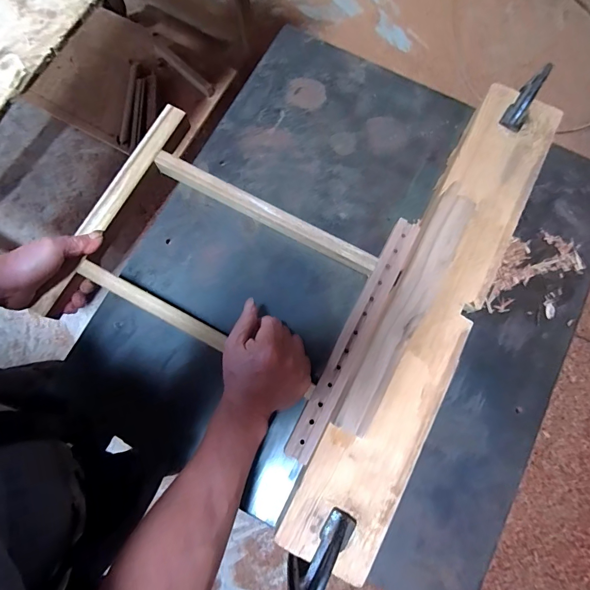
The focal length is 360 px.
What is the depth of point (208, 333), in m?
0.442
